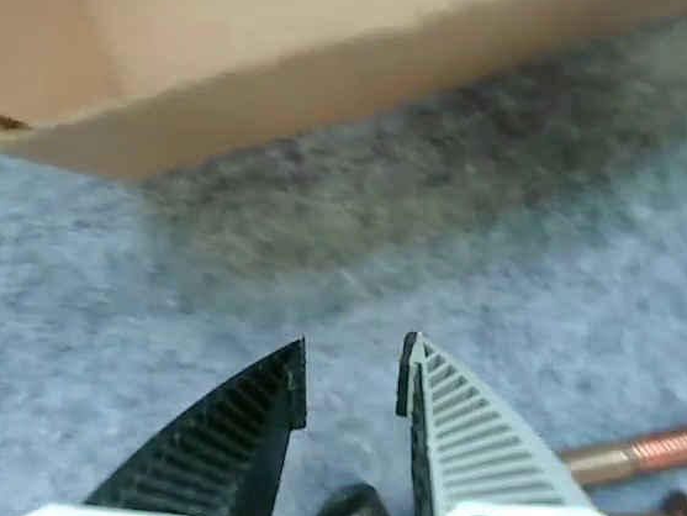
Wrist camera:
distance camera to the bolts located at (655,452): 13.5 centimeters
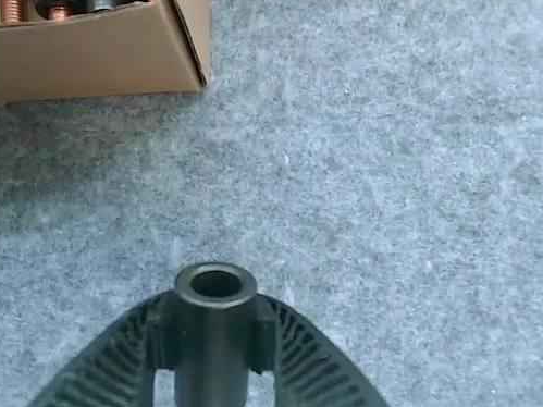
distance camera to the black sleeve located at (210,354): 11.0 centimeters
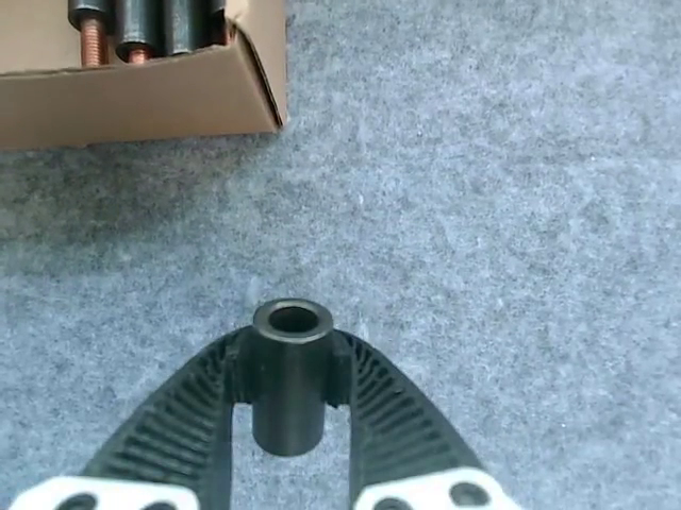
distance camera to the black sleeve located at (289,367): 11.3 centimeters
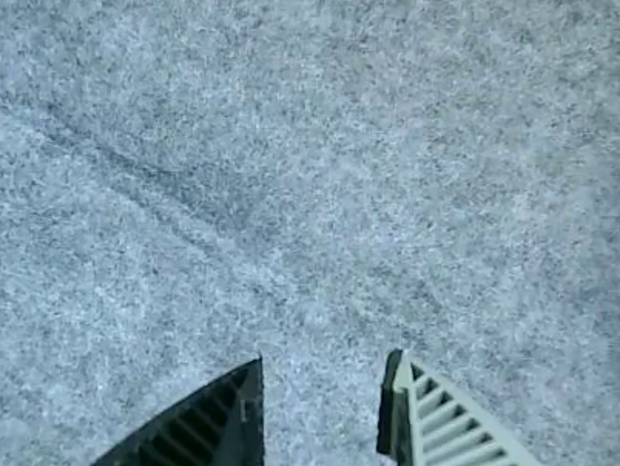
distance camera to the spot at (16,125): 15.9 centimeters
